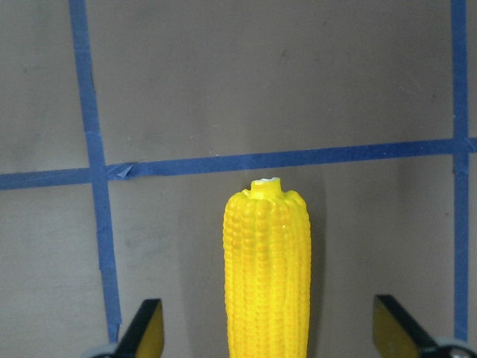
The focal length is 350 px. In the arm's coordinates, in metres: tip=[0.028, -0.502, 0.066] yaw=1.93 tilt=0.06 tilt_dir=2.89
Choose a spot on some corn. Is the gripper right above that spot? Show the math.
Corn: at (267, 240)
Spot straight below the gripper: (260, 284)
Offset right in the picture ~ 0.004 m
Offset up in the picture ~ 0.024 m
Picture right, in the arm's axes = (cos(yaw), sin(yaw)) = (cos(1.93), sin(1.93)) = (-0.352, 0.936)
Picture up, in the arm's axes = (-sin(yaw), cos(yaw)) = (-0.936, -0.352)
Move = offset right * picture right + offset up * picture up = 0.004 * (-0.352, 0.936) + 0.024 * (-0.936, -0.352) = (-0.024, -0.005) m
New position = tip + move = (0.028, -0.502) + (-0.024, -0.005) = (0.004, -0.507) m
Distance to move = sqrt((-0.024)**2 + (-0.005)**2) = 0.025 m
Lined up (within 0.02 m)? 0.025 >= 0.02, so no
